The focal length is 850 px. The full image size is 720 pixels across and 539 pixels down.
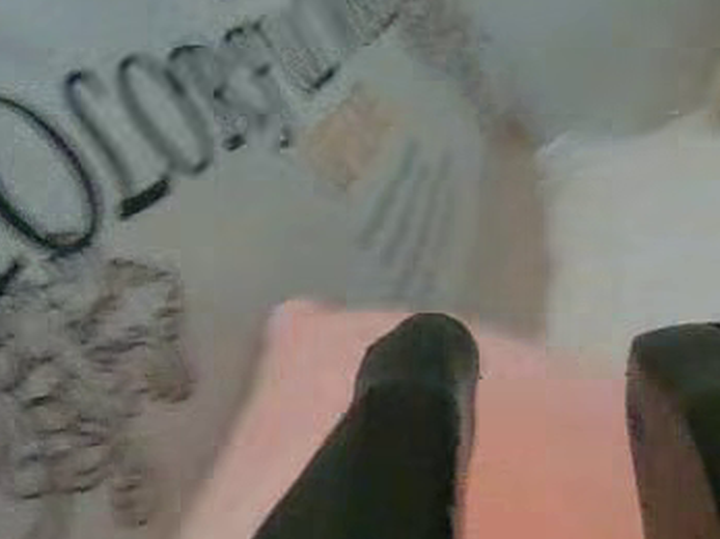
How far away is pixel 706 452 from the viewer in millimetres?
67

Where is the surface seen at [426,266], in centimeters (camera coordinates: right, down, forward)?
(4.3, -0.2, 54.7)

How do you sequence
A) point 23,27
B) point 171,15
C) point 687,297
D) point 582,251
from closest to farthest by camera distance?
point 23,27, point 171,15, point 687,297, point 582,251

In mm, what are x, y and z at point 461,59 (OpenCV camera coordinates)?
(112, -232, 929)

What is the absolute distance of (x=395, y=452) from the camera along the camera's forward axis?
0.223 ft

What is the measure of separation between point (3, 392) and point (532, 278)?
51.4 cm

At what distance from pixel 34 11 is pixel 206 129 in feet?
0.286

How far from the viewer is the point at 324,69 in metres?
0.581

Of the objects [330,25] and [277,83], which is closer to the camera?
[277,83]

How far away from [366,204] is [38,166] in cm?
24.4

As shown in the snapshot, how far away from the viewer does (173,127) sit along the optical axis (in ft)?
1.273

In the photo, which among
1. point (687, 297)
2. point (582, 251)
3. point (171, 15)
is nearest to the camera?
point (171, 15)

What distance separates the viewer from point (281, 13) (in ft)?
1.866

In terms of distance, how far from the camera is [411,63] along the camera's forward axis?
77.8cm

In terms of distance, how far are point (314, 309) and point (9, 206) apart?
0.412 ft

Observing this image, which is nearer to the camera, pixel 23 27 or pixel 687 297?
pixel 23 27

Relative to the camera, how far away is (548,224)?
830 millimetres

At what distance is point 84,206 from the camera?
1.028 ft

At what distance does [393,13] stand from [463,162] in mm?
167

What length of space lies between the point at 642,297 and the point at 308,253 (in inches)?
12.64

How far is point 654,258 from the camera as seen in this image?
2.259 feet

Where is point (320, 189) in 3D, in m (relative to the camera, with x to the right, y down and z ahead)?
(-0.021, -0.044, 0.479)

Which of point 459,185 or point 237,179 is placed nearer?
point 237,179
